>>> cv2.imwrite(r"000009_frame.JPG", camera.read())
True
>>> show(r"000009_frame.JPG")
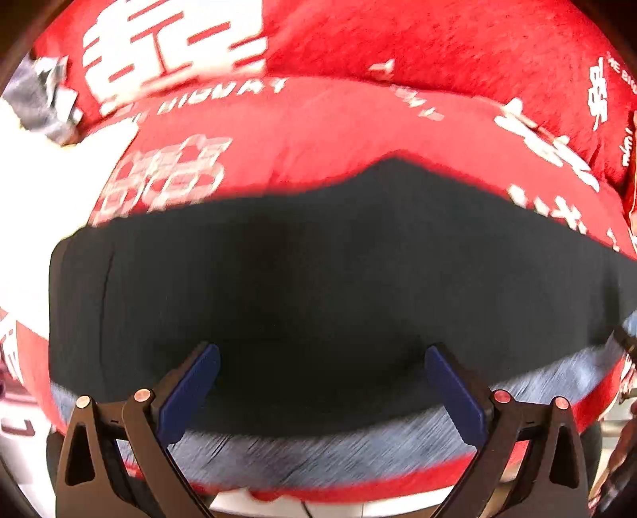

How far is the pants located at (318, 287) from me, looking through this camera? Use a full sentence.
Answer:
Looking through the camera, the pants located at (318, 287) are about 13.6 centimeters away.
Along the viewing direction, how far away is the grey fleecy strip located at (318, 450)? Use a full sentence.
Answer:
Relative to the camera, the grey fleecy strip located at (318, 450) sits at a depth of 10.7 centimeters.
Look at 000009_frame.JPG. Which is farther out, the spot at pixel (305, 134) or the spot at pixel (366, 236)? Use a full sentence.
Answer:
Measured from the camera, the farther of the spot at pixel (305, 134) and the spot at pixel (366, 236) is the spot at pixel (305, 134).
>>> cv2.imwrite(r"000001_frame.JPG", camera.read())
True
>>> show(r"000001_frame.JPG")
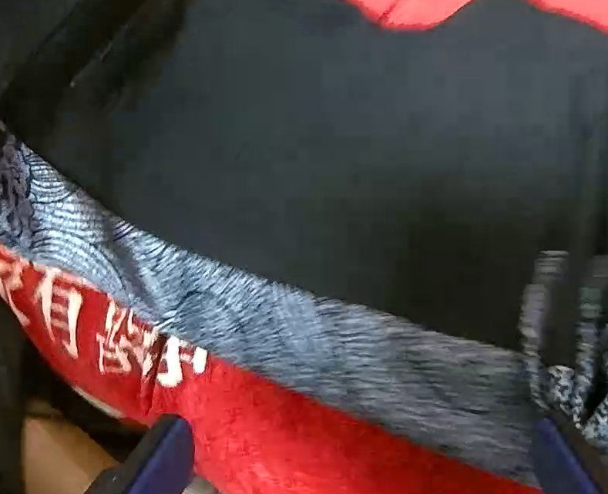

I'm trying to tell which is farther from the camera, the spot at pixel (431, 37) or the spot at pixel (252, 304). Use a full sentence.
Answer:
Looking at the spot at pixel (431, 37) and the spot at pixel (252, 304), the one further back is the spot at pixel (431, 37).
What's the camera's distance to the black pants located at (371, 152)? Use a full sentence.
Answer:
Judging by eye, the black pants located at (371, 152) are 18.0 centimeters from the camera.
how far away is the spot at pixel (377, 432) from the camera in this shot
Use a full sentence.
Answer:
Measured from the camera, the spot at pixel (377, 432) is 16.9 centimeters away.
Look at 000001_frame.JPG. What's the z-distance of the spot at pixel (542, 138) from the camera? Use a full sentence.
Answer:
The spot at pixel (542, 138) sits 16.0 centimeters from the camera.
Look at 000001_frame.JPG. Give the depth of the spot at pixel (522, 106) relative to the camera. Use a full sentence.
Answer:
The distance from the camera to the spot at pixel (522, 106) comes out to 16.9 centimeters.
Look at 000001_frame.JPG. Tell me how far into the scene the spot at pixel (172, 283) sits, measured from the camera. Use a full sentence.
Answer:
The scene depth at the spot at pixel (172, 283) is 19.4 centimeters.
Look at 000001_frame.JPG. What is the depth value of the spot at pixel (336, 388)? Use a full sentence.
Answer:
In camera coordinates, the spot at pixel (336, 388) has a depth of 16.1 centimeters.
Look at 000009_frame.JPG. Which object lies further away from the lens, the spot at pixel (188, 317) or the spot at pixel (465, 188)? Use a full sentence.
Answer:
Of the spot at pixel (188, 317) and the spot at pixel (465, 188), the camera is farther from the spot at pixel (465, 188).
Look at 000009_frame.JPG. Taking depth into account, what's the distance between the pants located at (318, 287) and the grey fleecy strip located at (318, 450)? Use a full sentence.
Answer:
The estimated distance from the grey fleecy strip located at (318, 450) to the pants located at (318, 287) is 9.2 centimeters.
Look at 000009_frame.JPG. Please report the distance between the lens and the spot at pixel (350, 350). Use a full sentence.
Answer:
Looking through the camera, the spot at pixel (350, 350) is about 12.4 centimeters away.
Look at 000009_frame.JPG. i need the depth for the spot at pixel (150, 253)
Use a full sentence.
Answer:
The spot at pixel (150, 253) has a depth from the camera of 13.6 centimeters.
